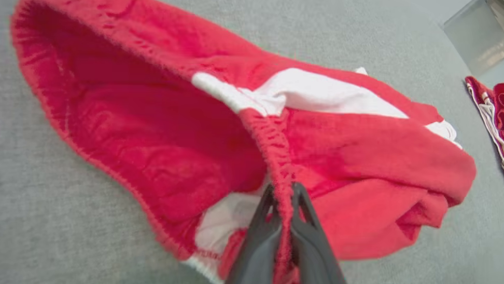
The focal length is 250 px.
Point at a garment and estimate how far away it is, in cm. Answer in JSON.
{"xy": [203, 117], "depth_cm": 12.6}
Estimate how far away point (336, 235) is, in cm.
12.8
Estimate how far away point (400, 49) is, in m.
0.336
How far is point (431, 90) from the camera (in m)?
0.336
